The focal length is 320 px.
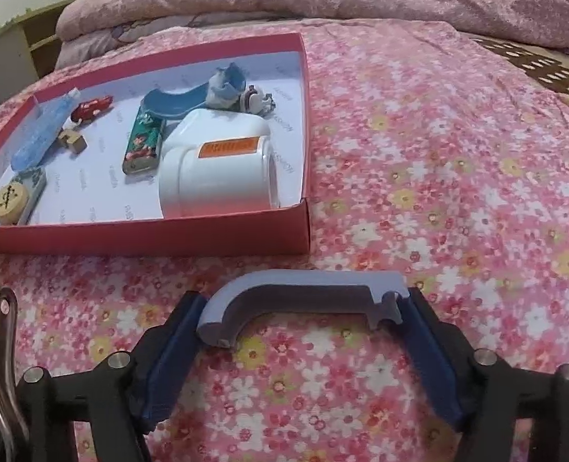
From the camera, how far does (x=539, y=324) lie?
0.091m

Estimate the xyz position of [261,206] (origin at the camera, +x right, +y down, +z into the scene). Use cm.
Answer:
(-0.8, -0.9, 11.6)

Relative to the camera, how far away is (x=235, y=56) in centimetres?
22.4

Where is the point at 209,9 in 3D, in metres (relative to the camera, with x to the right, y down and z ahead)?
(-0.180, -0.497, 0.590)

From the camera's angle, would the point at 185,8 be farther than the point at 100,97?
Yes

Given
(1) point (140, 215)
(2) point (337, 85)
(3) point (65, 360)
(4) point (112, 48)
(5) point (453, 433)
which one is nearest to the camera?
(5) point (453, 433)

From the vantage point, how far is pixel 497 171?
0.441 ft

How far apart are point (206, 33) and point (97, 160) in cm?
35.3

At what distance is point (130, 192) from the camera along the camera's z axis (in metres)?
0.170

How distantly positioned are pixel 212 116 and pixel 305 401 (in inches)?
5.80

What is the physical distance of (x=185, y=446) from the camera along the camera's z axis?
0.095 m

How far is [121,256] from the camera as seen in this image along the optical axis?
0.143 metres

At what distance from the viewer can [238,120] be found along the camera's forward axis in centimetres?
16.3

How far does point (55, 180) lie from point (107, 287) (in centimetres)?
11.5

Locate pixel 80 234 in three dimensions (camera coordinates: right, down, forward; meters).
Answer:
(-0.092, 0.003, 0.124)

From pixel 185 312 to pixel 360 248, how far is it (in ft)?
0.249

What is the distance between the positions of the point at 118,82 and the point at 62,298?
19.7 cm

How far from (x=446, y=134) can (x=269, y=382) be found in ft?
0.471

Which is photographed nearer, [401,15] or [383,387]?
[383,387]

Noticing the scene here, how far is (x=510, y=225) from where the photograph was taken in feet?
0.380

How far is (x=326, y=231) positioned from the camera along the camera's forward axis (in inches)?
5.59

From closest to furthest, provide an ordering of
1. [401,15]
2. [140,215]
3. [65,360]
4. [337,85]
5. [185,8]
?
[65,360] < [140,215] < [337,85] < [401,15] < [185,8]

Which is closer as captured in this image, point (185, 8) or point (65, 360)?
point (65, 360)
